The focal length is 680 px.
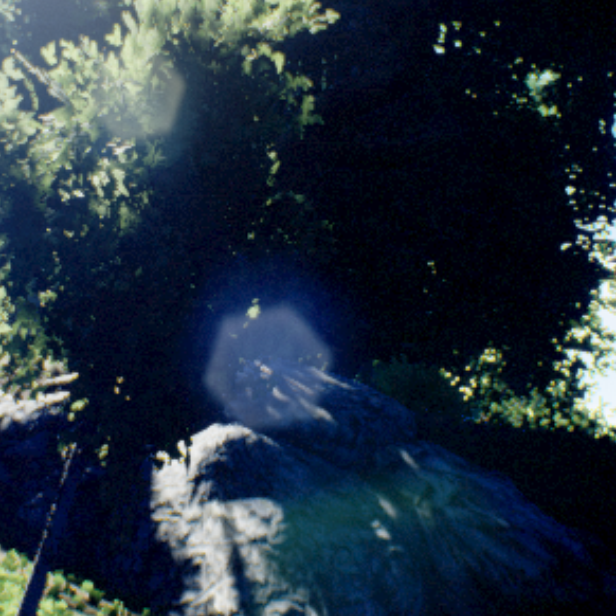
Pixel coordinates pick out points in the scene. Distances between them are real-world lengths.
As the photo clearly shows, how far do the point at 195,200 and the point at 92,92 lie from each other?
3.49ft

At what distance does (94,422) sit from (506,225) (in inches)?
1205

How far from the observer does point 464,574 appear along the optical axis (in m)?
7.66

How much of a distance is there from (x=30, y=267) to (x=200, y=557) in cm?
392

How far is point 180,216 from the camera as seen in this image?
14.0 ft

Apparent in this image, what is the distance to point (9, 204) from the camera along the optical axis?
13.5ft

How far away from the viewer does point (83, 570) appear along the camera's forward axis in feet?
23.5

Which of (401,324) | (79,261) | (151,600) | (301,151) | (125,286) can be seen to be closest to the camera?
(125,286)

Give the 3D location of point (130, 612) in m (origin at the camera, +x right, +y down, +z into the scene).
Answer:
(-1.61, 2.64, 6.20)

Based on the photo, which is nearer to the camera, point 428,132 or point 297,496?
point 297,496

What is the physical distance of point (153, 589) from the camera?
6.84 meters

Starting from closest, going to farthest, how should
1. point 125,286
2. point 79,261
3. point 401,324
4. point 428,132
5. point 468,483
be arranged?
point 125,286 < point 79,261 < point 468,483 < point 428,132 < point 401,324

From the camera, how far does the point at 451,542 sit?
7.88 m

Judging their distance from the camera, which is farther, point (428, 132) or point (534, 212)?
point (534, 212)

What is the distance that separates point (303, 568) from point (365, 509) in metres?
1.44

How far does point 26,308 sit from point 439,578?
5244mm

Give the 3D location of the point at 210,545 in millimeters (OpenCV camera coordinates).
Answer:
(-1002, 2264, 6922)

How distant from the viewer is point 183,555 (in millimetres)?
6919

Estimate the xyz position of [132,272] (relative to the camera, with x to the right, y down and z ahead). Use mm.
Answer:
(-1214, -252, 4526)

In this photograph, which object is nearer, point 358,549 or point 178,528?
point 178,528

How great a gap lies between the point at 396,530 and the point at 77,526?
11.3ft

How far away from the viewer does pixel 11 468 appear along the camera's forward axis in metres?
7.70

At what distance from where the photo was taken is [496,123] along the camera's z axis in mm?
32286
